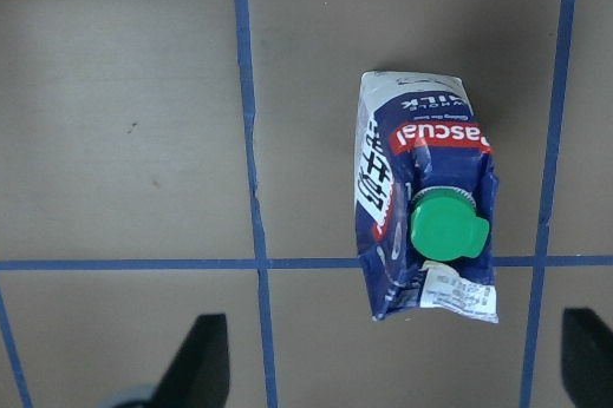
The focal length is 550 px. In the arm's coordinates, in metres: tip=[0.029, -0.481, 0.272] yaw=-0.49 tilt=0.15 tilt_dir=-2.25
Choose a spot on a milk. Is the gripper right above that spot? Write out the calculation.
Milk: pixel (426, 196)
Where the gripper would land: (379, 158)
Offset right in the image ≈ 0.020 m
Offset up in the image ≈ 0.001 m
Image right, in the arm's axes = (cos(yaw), sin(yaw)) = (cos(-0.49), sin(-0.49)) = (0.882, -0.471)
Image up, in the arm's axes = (-sin(yaw), cos(yaw)) = (0.471, 0.882)
Move = offset right × image right + offset up × image up = 0.020 × (0.882, -0.471) + 0.001 × (0.471, 0.882) = (0.018, -0.009) m
Target = tip + move = (0.029, -0.481) + (0.018, -0.009) = (0.047, -0.490) m
Distance to move = √(0.018² + (-0.009)²) = 0.02012 m
Lined up (within 0.02 m)? 0.02012 ≥ 0.02, so no
